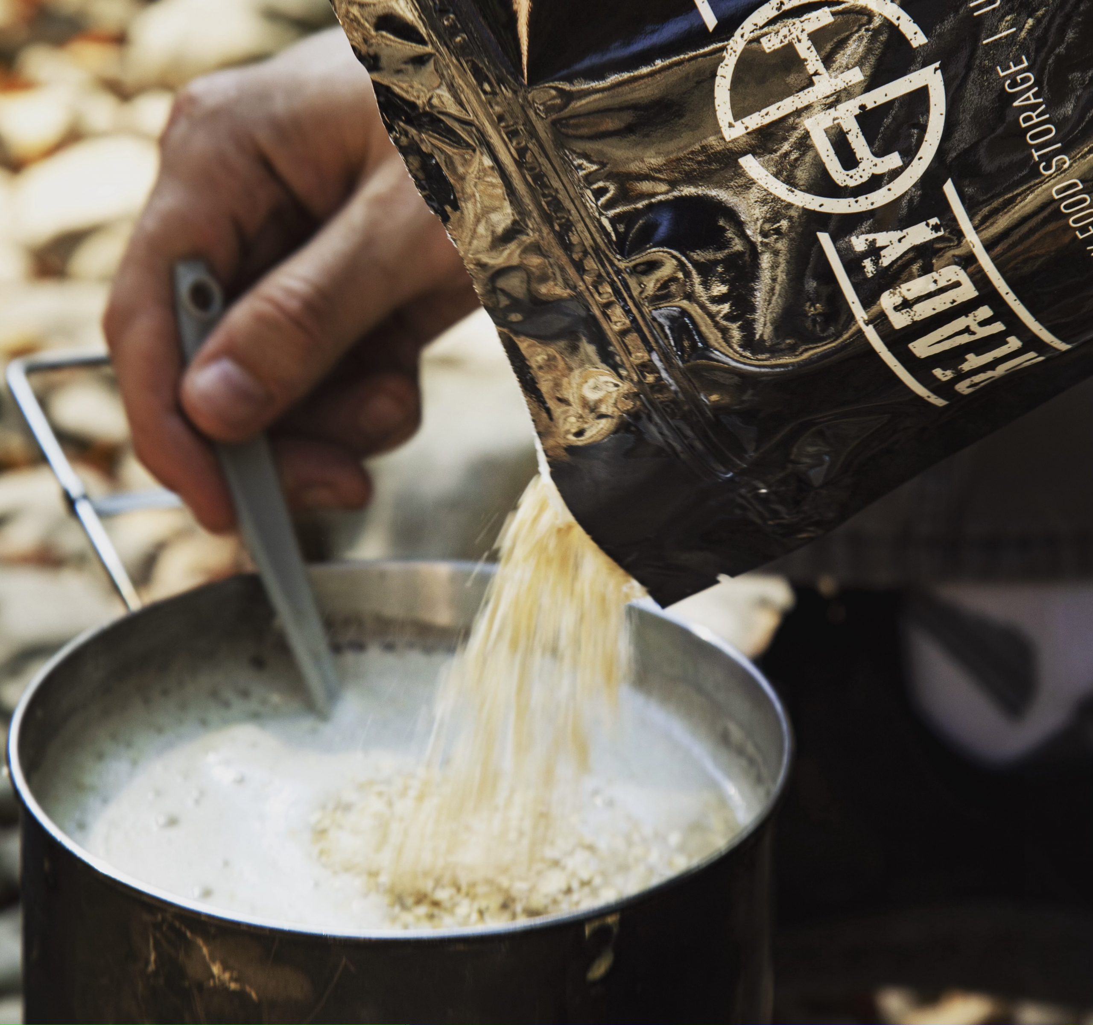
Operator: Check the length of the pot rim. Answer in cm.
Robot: 12.9 cm
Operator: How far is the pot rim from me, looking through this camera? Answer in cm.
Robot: 28.6 cm
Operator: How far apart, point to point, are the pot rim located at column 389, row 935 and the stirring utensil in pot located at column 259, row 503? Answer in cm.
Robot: 15.4 cm
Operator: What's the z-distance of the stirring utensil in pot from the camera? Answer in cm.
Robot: 41.6 cm
